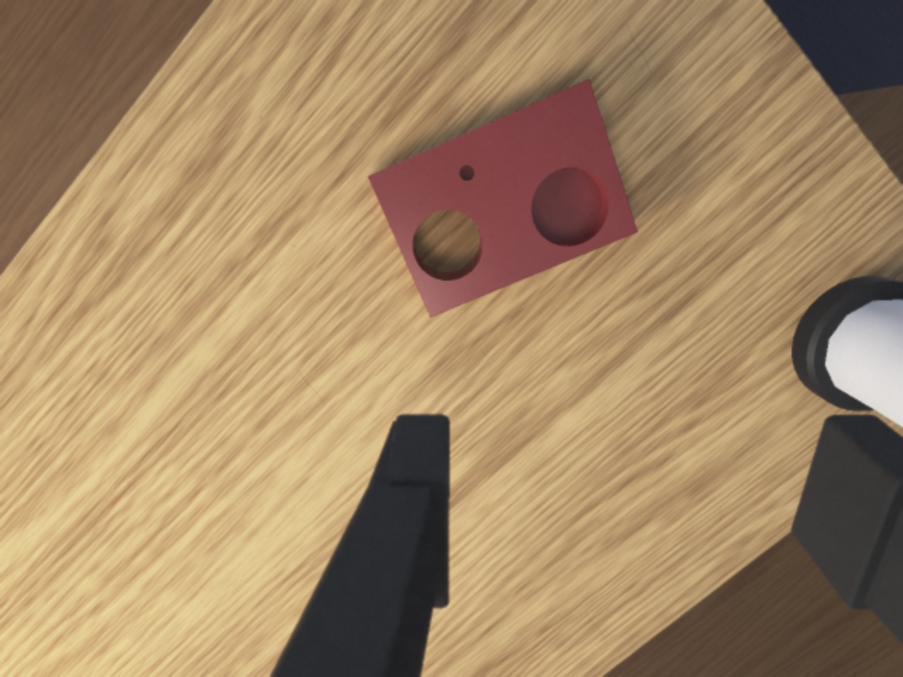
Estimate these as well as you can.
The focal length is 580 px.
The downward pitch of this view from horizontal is 73 degrees.
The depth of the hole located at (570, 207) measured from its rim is 15 millimetres.
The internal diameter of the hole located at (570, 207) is 45 millimetres.
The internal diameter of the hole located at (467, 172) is 9 millimetres.
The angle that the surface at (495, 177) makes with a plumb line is 90 degrees.
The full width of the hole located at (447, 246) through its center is 42 millimetres.
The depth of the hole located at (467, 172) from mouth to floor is 7 millimetres.
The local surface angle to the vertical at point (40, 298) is 90 degrees.
